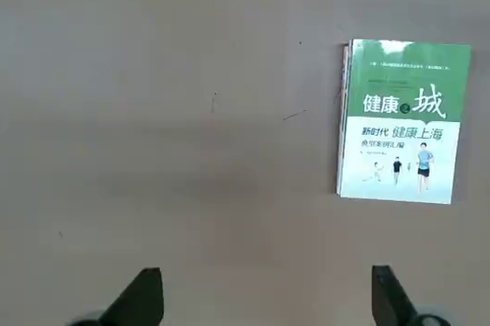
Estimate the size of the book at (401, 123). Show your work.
True span ≈ 24.1 cm
Edges: (397, 200), (407, 41)
Apparent span = √((407 − 397)² + (200 − 41)²) = 159 px
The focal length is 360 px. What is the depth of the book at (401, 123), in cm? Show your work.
Depth = focal length × true span / apparent span = 360 × 24.1 / 159 = 54.6 cm
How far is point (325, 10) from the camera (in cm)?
54.8
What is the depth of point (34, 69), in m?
0.56
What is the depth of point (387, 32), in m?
0.55
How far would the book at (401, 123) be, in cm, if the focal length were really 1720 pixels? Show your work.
Depth = focal length × true span / apparent span = 1720 × 24.1 / 159 = 260.7 cm
